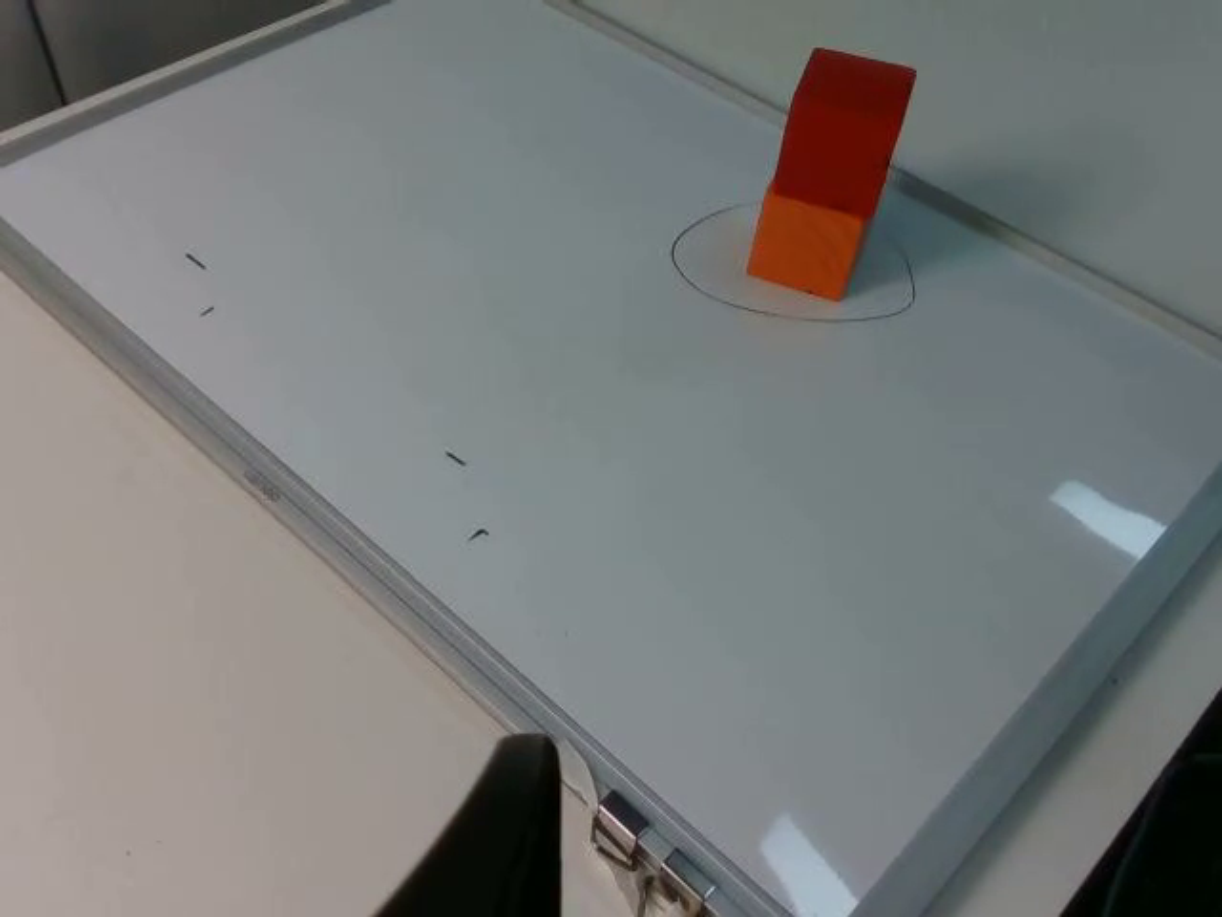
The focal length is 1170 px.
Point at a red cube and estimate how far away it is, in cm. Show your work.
Location: (848, 130)
Edges: (820, 205), (863, 58)
Apparent size = √((863 - 820)² + (205 - 58)²) = 153 px
True size ≈ 6.8 cm
Depth = focal length × true size / apparent size = 1170 × 6.8 / 153 = 52.0 cm
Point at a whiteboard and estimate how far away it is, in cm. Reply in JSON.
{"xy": [571, 383], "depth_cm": 53.8}
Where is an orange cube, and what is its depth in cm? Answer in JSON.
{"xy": [810, 241], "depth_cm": 56.5}
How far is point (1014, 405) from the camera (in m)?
0.545
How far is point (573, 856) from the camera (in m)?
0.394
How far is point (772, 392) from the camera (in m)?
0.541
